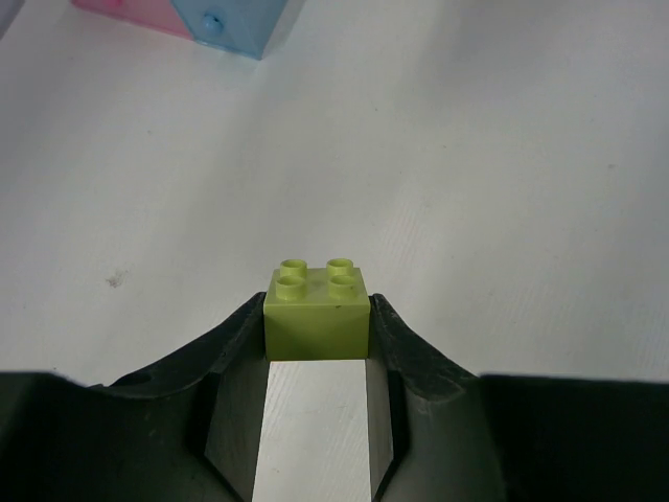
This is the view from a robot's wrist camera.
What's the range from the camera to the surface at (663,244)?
306 mm
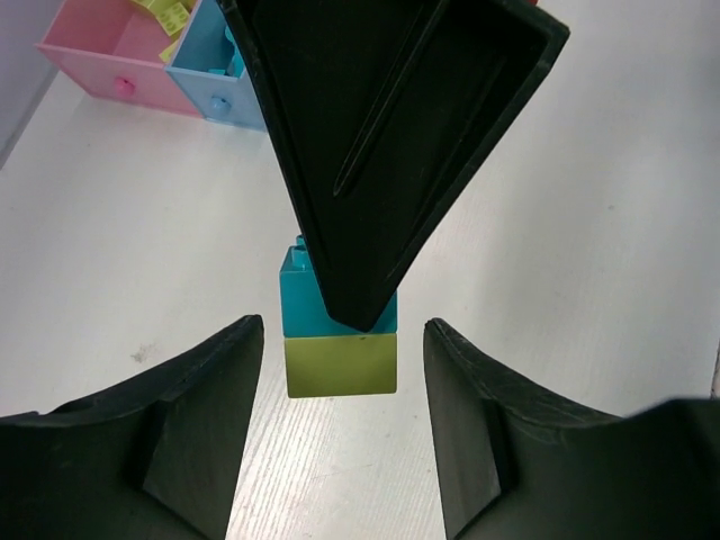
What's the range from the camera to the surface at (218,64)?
440 mm
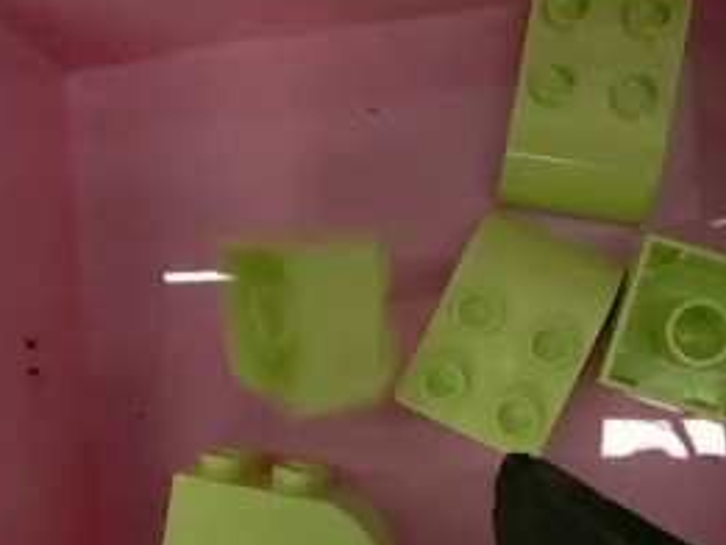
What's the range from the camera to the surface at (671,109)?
232 mm
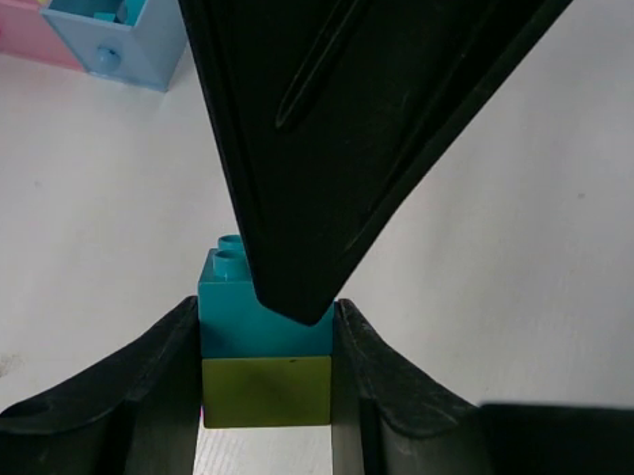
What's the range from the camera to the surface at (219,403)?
125 mm
